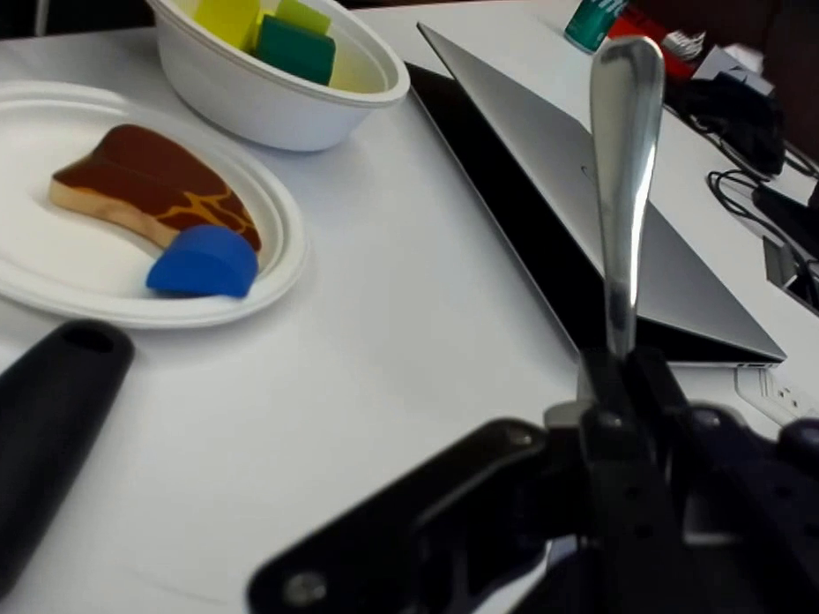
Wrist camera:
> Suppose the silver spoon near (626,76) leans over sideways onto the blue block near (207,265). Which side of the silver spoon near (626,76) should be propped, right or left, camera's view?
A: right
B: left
B: left
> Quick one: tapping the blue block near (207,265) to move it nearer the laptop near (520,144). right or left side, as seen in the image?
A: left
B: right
A: left
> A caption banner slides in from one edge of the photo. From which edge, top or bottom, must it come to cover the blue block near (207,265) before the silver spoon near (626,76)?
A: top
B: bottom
B: bottom
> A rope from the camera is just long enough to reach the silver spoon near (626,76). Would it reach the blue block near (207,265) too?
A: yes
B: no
B: no
